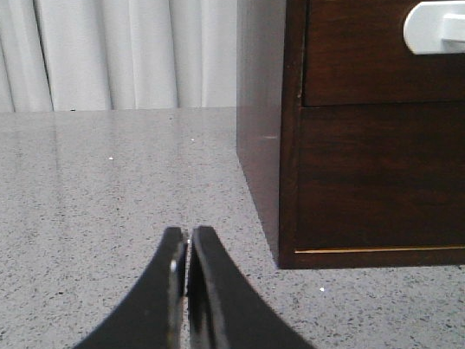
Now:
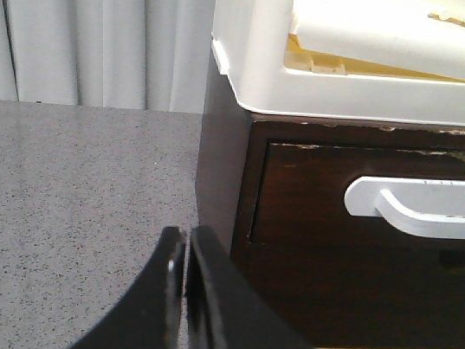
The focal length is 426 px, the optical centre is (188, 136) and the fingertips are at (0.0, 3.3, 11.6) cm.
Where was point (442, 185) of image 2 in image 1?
out of view
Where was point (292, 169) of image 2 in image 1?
[340, 2]
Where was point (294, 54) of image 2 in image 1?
out of view
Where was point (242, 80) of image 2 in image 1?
out of view
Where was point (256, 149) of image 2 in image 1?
out of view
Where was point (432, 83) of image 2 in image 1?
out of view
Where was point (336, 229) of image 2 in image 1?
[401, 78]
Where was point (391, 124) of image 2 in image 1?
out of view
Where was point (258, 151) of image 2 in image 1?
out of view
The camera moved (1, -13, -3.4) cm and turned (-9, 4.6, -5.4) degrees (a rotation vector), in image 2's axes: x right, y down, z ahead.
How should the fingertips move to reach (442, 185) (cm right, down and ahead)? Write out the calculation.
Match in image 1: out of view, so can't triangulate
Estimated depth ≈ 27.9 cm
Right of the camera = (x - centre x) * depth / focal length = (442 - 188) * 27.9 / 426 = 16.6 cm
Down from the camera = (y - centre y) * depth / focal length = (185 - 136) * 27.9 / 426 = 3.2 cm
Offset = (right, down, depth) - fingertips = (16.6, 3.2, 27.9) - (0.0, 3.3, 11.6) = (16.6, -0.1, 16.3) cm
If I closed now, would that point be between the fingertips? no
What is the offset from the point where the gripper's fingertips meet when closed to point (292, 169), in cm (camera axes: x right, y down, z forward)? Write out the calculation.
Match in image 1: (340, 2)
Lens distortion: small
Without the rotation = (340, 2) rotated by (9, -4.6, 5.4) degrees = (326, -57)
Parallax in y = -57 - 169 = -226 px
Pixels from centre = -57 - 136 = -193 px
Depth = (focal length * move down - pixels from centre * move ahead) / parallax = (426 * (-13) - (-193) * (-3.4)) / (-226) = (-5538 - 656.2) / (-226) = -6194.2 / (-226) = 27.4 cm
Right of the camera = (x - centre x) * depth / focal length = (292 - 188) * 27.4 / 426 = 6.7 cm
Down from the camera = (y - centre y) * depth / focal length = (169 - 136) * 27.4 / 426 = 2.1 cm
Offset = (right, down, depth) - fingertips = (6.7, 2.1, 27.4) - (0.0, 3.3, 11.6) = (6.7, -1.2, 15.8) cm
If I closed now, would that point be between the fingertips? no
